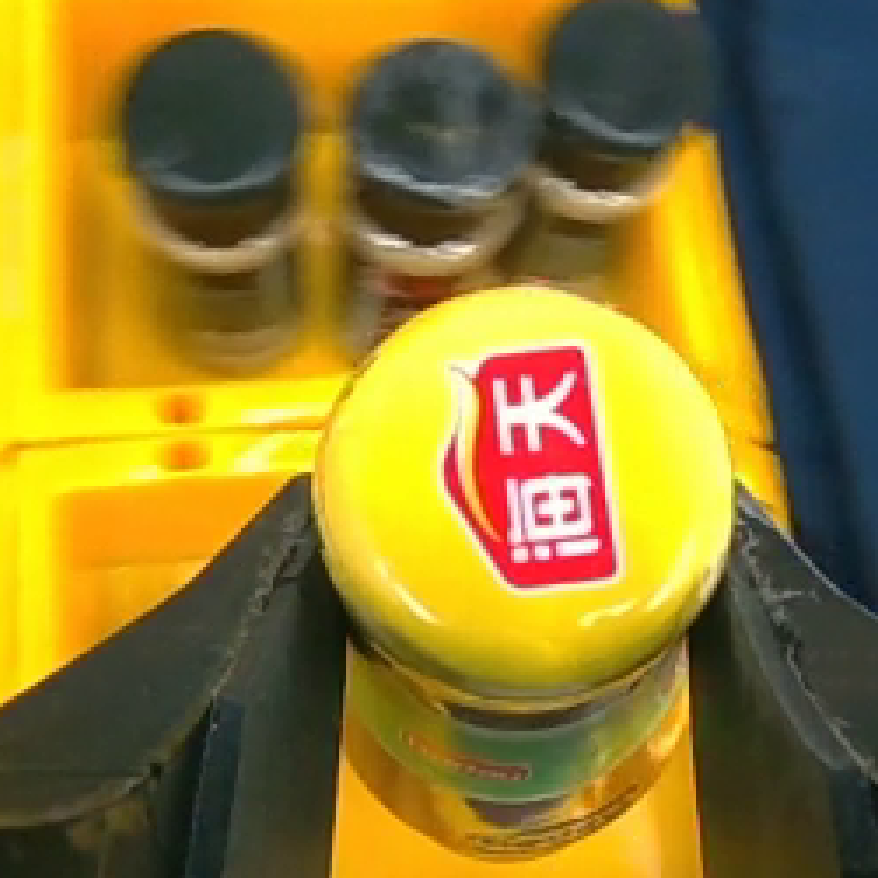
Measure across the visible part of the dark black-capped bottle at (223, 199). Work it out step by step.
Real span ≈ 3.3 cm
Opposite edges: (134, 199), (299, 199)
Span in the image = 299 - 134 = 165 px
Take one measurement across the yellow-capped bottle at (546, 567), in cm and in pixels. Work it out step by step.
Real span ≈ 3.0 cm
Opposite edges: (344, 595), (725, 544)
Span in the image = sqrt((725 - 344)^2 + (595 - 544)^2) = 384 px
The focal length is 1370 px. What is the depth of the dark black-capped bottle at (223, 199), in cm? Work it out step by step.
Depth = focal length * real span / span in the image = 1370 * 3.3 / 165 = 27.4 cm
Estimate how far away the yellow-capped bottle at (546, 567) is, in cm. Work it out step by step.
Depth = focal length * real span / span in the image = 1370 * 3.0 / 384 = 10.7 cm
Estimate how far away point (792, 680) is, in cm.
8.9
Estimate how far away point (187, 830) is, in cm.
7.7
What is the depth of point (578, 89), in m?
0.290
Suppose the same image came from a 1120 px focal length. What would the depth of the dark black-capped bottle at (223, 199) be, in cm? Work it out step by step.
Depth = focal length * real span / span in the image = 1120 * 3.3 / 165 = 22.4 cm
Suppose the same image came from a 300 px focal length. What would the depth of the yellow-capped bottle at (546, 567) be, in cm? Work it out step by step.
Depth = focal length * real span / span in the image = 300 * 3.0 / 384 = 2.3 cm
